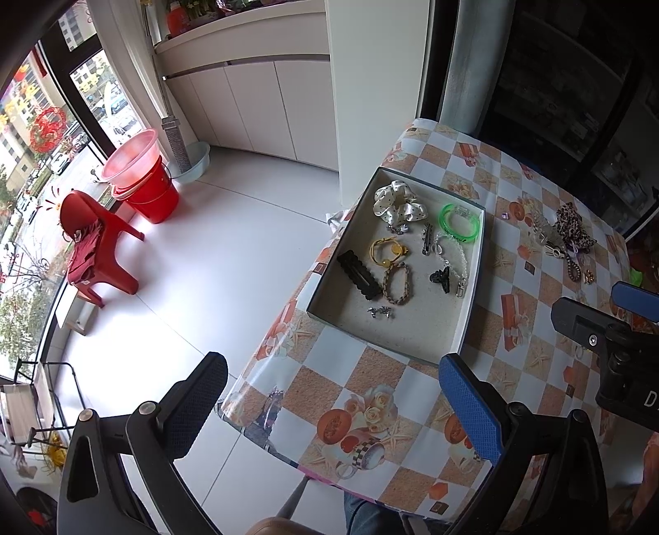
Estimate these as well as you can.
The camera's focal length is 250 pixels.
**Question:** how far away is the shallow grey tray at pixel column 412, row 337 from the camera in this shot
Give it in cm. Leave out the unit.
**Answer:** 33.6

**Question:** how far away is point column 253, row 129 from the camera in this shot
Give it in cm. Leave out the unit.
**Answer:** 107.4

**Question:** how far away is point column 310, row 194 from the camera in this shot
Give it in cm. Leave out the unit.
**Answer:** 117.0

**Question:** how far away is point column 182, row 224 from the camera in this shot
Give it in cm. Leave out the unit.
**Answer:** 118.7

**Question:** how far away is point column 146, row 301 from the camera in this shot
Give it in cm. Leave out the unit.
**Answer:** 101.9

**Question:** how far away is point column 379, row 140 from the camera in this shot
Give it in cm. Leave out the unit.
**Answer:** 71.1

